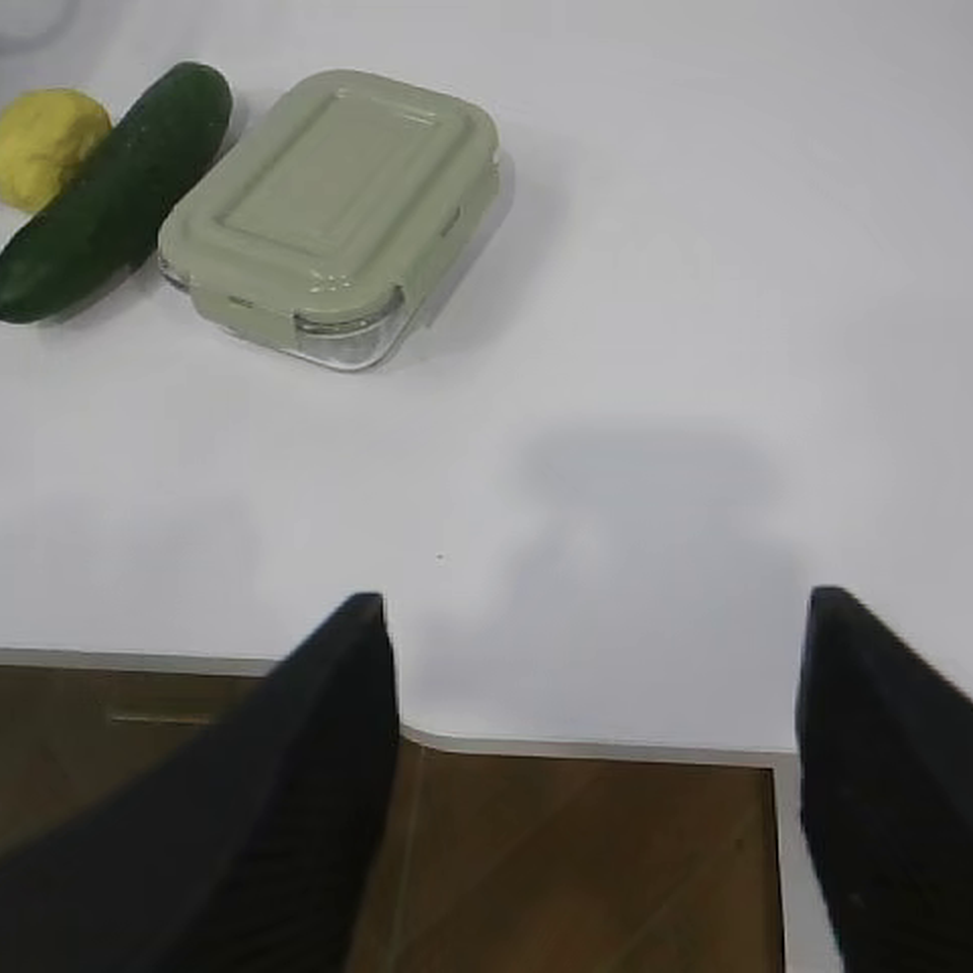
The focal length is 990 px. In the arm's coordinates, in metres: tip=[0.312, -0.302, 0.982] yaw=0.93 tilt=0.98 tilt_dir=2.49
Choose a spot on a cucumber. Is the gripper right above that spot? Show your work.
Cucumber: pixel (110, 193)
Spot straight below the gripper: (569, 912)
Gap right in the picture ~ -0.198 m
Gap up in the picture ~ 0.288 m
Picture right, in the arm's axes = (cos(yaw), sin(yaw)) = (cos(0.93), sin(0.93)) = (0.598, 0.802)
Picture up, in the arm's axes = (-sin(yaw), cos(yaw)) = (-0.802, 0.598)
Move = gap right * picture right + gap up * picture up = -0.198 * (0.598, 0.802) + 0.288 * (-0.802, 0.598) = (-0.349, 0.013) m
Goal = tip + move = (0.312, -0.302) + (-0.349, 0.013) = (-0.037, -0.289) m
Distance to move = sqrt((-0.349)**2 + 0.013**2) = 0.349 m
Lined up (within 0.02 m)? 0.349 >= 0.02, so no
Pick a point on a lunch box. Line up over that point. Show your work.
Lunch box: pixel (331, 213)
Spot straight below the gripper: (569, 912)
Gap right in the picture ~ -0.095 m
Gap up in the picture ~ 0.251 m
Picture right, in the arm's axes = (cos(yaw), sin(yaw)) = (cos(0.93), sin(0.93)) = (0.598, 0.802)
Picture up, in the arm's axes = (-sin(yaw), cos(yaw)) = (-0.802, 0.598)
Move = gap right * picture right + gap up * picture up = -0.095 * (0.598, 0.802) + 0.251 * (-0.802, 0.598) = (-0.258, 0.074) m
Goal = tip + move = (0.312, -0.302) + (-0.258, 0.074) = (0.054, -0.228) m
Distance to move = sqrt((-0.258)**2 + 0.074**2) = 0.268 m
Already lined up (within 0.02 m)? 0.268 >= 0.02, so no
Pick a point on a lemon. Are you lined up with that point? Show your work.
Lemon: pixel (43, 148)
Spot straight below the gripper: (569, 912)
Gap right in the picture ~ -0.235 m
Gap up in the picture ~ 0.316 m
Picture right, in the arm's axes = (cos(yaw), sin(yaw)) = (cos(0.93), sin(0.93)) = (0.598, 0.802)
Picture up, in the arm's axes = (-sin(yaw), cos(yaw)) = (-0.802, 0.598)
Move = gap right * picture right + gap up * picture up = -0.235 * (0.598, 0.802) + 0.316 * (-0.802, 0.598) = (-0.394, 0.000) m
Goal = tip + move = (0.312, -0.302) + (-0.394, 0.000) = (-0.082, -0.302) m
Distance to move = sqrt((-0.394)**2 + 0.000**2) = 0.394 m
Lined up (within 0.02 m)? 0.394 >= 0.02, so no
